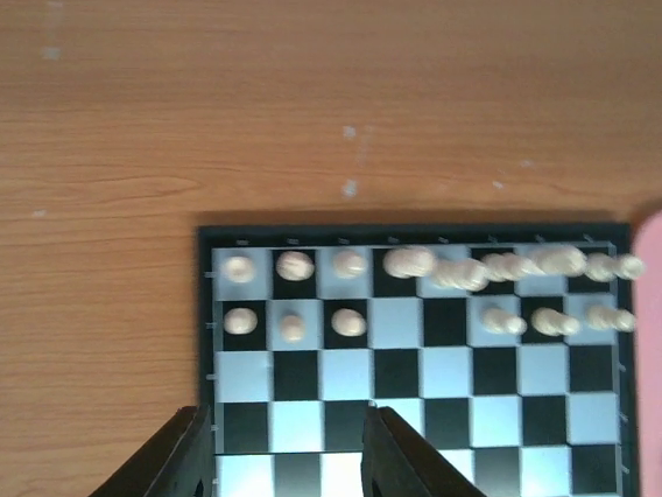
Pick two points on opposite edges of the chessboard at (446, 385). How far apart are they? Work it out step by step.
True size ≈ 27.5 cm
Opposite edges: (201, 387), (633, 385)
Apparent size = √((633 - 201)² + (387 - 385)²) = 432 px
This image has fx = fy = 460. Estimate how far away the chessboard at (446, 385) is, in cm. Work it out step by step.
Distance from the camera = focal length × true size / apparent size = 460 × 27.5 / 432 = 29.3 cm
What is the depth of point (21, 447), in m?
0.293
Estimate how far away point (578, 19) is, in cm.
31.0
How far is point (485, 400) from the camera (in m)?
0.285
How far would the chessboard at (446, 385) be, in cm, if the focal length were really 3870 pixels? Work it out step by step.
Distance from the camera = focal length × true size / apparent size = 3870 × 27.5 / 432 = 246.4 cm
